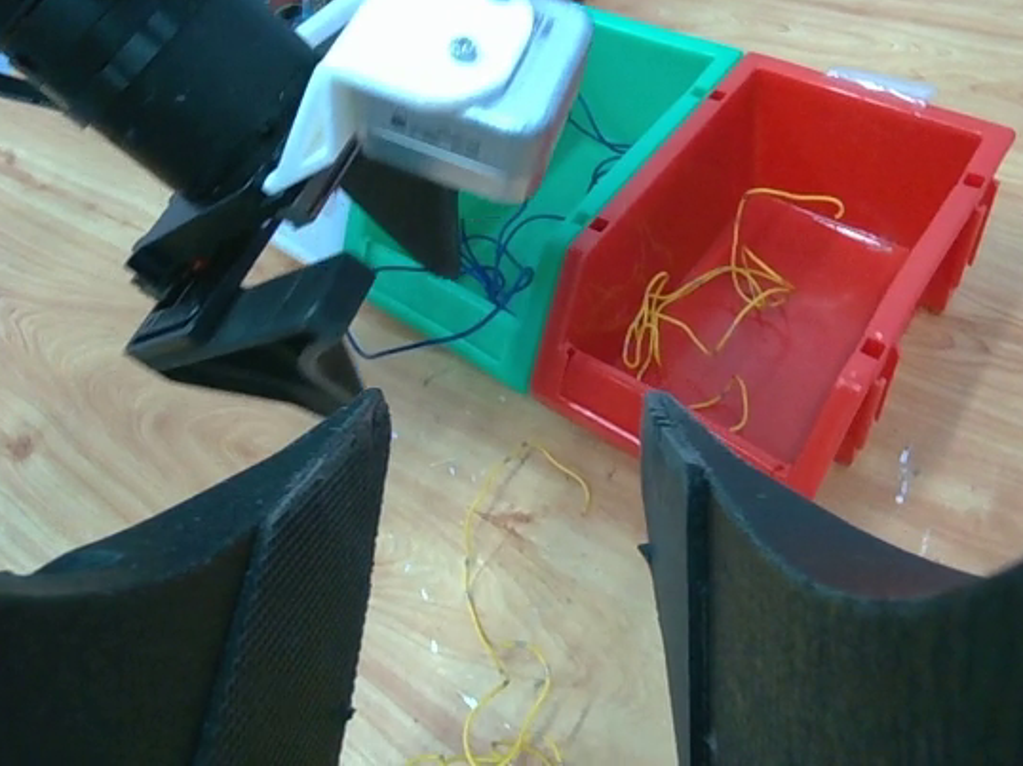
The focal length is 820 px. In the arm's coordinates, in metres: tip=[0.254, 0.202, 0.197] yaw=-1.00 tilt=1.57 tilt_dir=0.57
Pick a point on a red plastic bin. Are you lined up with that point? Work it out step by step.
Red plastic bin: pixel (790, 130)
Going straight down, the gripper lands at: (625, 696)
Offset right in the picture ≈ 0.096 m
Offset up in the picture ≈ 0.224 m
Picture right, in the arm's axes = (cos(yaw), sin(yaw)) = (cos(-1.00), sin(-1.00)) = (0.540, -0.841)
Picture up, in the arm's axes = (-sin(yaw), cos(yaw)) = (0.841, 0.540)
Move = offset right · picture right + offset up · picture up = 0.096 · (0.540, -0.841) + 0.224 · (0.841, 0.540) = (0.240, 0.040) m
Goal = tip + move = (0.254, 0.202) + (0.240, 0.040) = (0.494, 0.242) m
Length of the move = √(0.240² + 0.040²) = 0.243 m
Lined up (within 0.02 m)? 0.243 ≥ 0.02, so no
